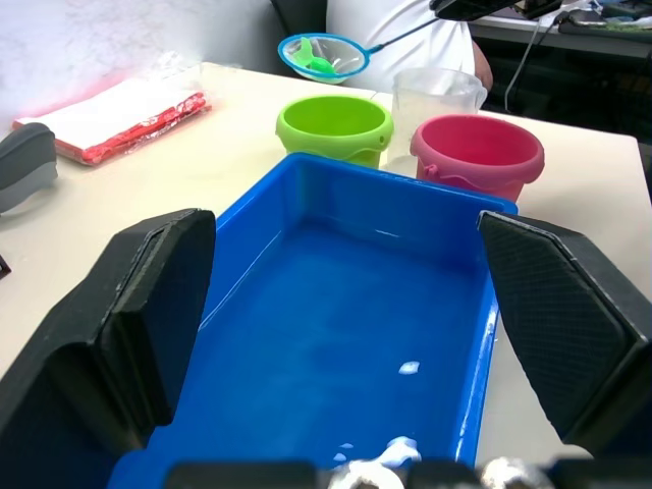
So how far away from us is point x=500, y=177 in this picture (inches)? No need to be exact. approx. 12 in
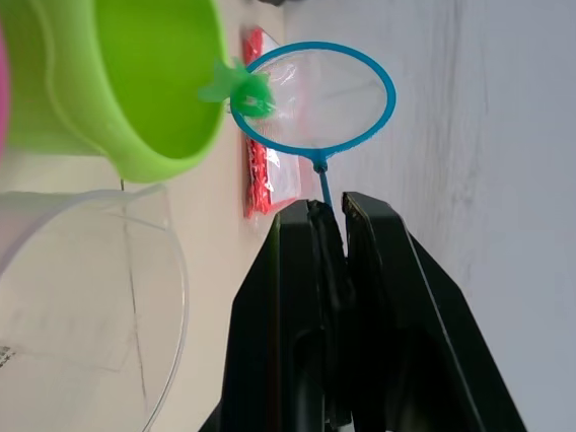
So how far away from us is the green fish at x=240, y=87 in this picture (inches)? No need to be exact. approx. 7 in
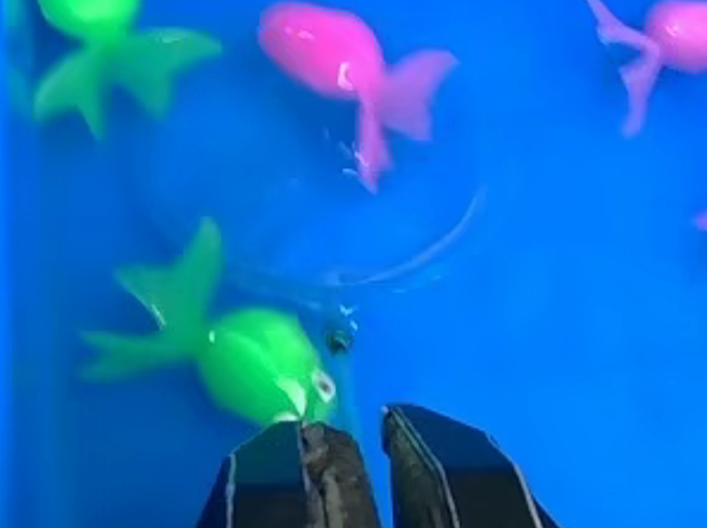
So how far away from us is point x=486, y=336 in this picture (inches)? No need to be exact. approx. 7 in
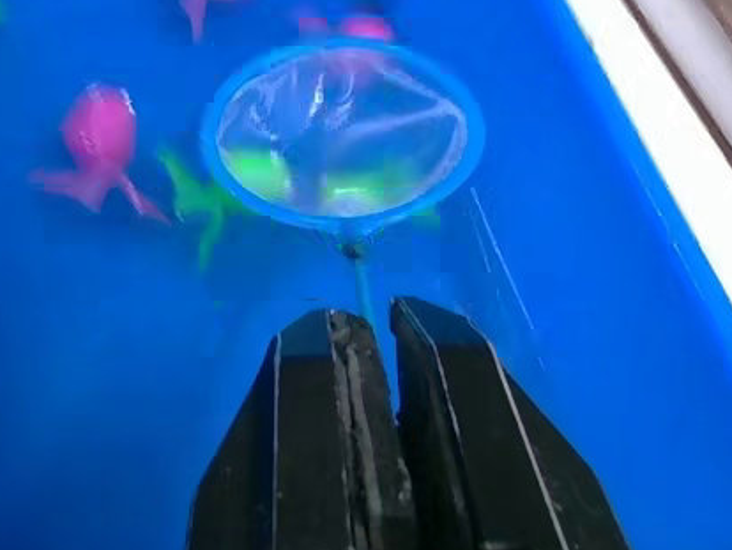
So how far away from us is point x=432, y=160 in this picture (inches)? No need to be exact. approx. 7 in
